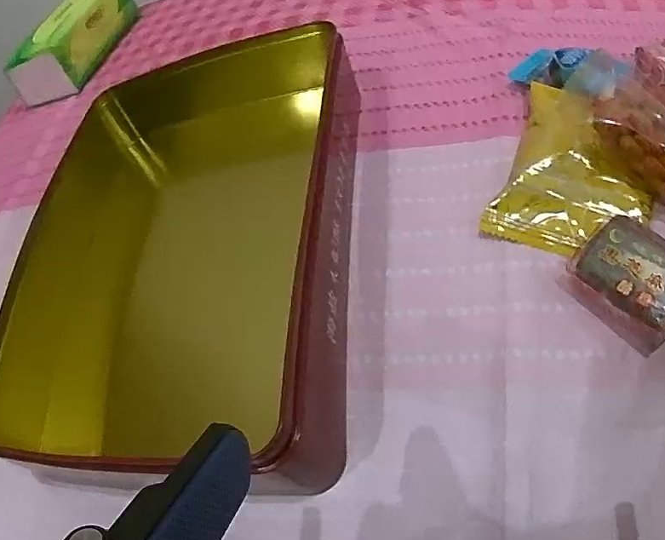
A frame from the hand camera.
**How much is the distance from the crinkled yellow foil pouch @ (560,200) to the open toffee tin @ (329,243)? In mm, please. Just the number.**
101

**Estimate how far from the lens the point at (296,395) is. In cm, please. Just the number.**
16.3

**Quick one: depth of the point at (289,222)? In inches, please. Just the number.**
10.4

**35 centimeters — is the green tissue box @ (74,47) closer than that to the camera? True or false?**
false

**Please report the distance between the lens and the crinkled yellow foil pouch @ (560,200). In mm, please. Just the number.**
210

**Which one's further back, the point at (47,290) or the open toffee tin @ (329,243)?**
point at (47,290)

